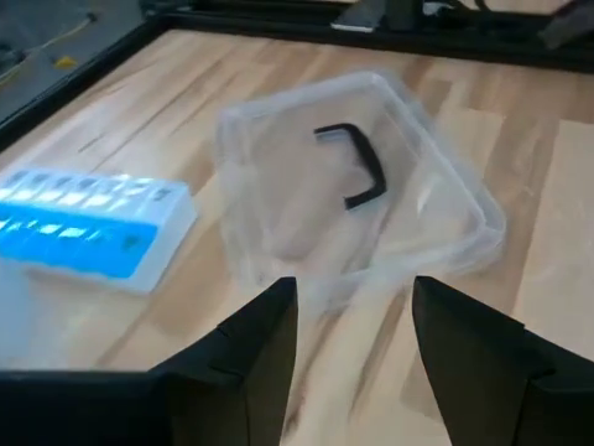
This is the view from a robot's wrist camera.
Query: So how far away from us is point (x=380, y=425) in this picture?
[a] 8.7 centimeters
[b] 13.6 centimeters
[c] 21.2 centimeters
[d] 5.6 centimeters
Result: [c]
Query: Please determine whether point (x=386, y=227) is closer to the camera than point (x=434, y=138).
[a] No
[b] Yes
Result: [b]
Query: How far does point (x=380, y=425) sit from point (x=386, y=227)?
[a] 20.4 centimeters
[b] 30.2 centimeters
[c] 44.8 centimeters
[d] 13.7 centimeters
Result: [d]
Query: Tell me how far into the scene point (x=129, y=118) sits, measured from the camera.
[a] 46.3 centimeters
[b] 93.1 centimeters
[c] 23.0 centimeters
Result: [a]
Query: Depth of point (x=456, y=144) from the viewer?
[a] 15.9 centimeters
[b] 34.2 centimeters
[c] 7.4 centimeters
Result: [b]
